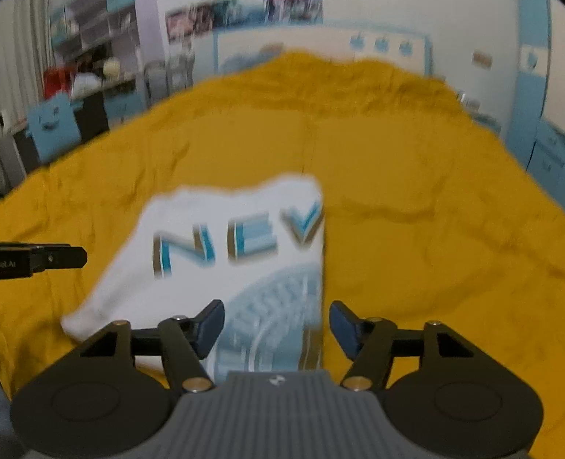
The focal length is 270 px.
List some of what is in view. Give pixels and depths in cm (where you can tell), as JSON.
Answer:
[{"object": "blue chair", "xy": [51, 123]}, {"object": "blue headboard wall", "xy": [355, 42], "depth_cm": 146.2}, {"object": "mustard-yellow bedspread", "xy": [428, 200], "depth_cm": 39.2}, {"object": "folded white T-shirt", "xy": [223, 218], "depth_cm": 33.4}]

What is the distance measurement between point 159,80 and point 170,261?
6.687ft

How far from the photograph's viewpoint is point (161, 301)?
0.721 ft

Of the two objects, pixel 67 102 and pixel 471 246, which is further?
pixel 67 102

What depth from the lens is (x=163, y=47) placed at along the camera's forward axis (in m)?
1.742

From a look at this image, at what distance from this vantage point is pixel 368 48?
4.785 feet

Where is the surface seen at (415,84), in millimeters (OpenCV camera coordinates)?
(681, -751, 1133)

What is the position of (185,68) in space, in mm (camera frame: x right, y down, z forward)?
(-710, -1199, 1677)

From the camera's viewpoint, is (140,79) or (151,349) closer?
(151,349)

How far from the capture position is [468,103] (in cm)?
123.1

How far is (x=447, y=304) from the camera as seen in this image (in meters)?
0.223

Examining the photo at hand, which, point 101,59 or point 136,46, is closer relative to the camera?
point 136,46

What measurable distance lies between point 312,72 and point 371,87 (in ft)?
1.105

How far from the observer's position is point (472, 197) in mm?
395

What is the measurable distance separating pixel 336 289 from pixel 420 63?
6.127ft

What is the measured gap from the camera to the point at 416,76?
116.6 centimetres

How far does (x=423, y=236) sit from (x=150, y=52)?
2.321 m

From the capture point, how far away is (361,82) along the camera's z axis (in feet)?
3.765
